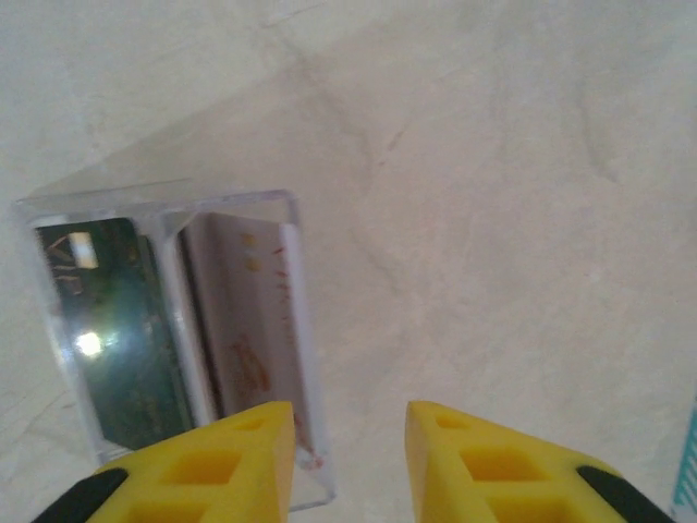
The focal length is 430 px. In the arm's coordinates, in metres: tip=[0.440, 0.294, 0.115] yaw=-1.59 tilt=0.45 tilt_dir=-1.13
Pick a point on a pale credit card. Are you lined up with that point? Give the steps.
Pale credit card: at (256, 316)
Spot straight below the gripper: (301, 356)
Offset right in the picture ≈ -0.008 m
Offset up in the picture ≈ 0.006 m
Picture right, in the arm's axes = (cos(yaw), sin(yaw)) = (cos(-1.59), sin(-1.59)) = (-0.019, -1.000)
Picture up, in the arm's axes = (-sin(yaw), cos(yaw)) = (1.000, -0.019)
Move = offset right × picture right + offset up × picture up = -0.008 × (-0.019, -1.000) + 0.006 × (1.000, -0.019) = (0.006, 0.008) m
Target = tip + move = (0.440, 0.294) + (0.006, 0.008) = (0.446, 0.302) m
Distance to move = √(0.006² + 0.008²) = 0.010 m
Lined up (within 0.02 m)? 0.010 < 0.02, so yes
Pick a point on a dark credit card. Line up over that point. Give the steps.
Dark credit card: at (109, 327)
Spot straight below the gripper: (301, 356)
Offset right in the picture ≈ -0.050 m
Offset up in the picture ≈ 0.009 m
Picture right, in the arm's axes = (cos(yaw), sin(yaw)) = (cos(-1.59), sin(-1.59)) = (-0.019, -1.000)
Picture up, in the arm's axes = (-sin(yaw), cos(yaw)) = (1.000, -0.019)
Move = offset right × picture right + offset up × picture up = -0.050 × (-0.019, -1.000) + 0.009 × (1.000, -0.019) = (0.010, 0.050) m
Target = tip + move = (0.440, 0.294) + (0.010, 0.050) = (0.450, 0.344) m
Distance to move = √(0.010² + 0.050²) = 0.051 m
Lined up before the move (within 0.02 m)? 0.051 ≥ 0.02, so no
